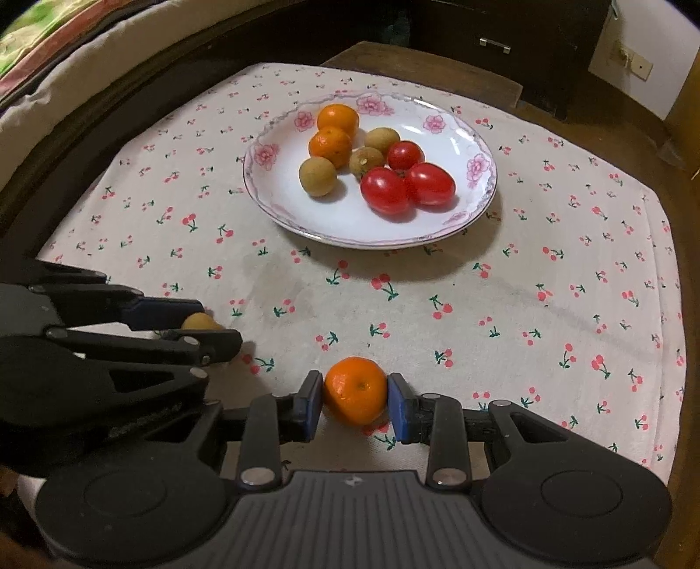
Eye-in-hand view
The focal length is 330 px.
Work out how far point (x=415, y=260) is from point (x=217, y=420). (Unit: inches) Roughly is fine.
6in.

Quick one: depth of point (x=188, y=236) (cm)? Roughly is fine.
23cm.

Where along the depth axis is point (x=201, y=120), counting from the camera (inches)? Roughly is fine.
12in.

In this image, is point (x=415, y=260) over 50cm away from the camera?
No.

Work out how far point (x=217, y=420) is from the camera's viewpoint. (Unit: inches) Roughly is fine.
3in.

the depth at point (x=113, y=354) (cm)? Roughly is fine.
9cm.

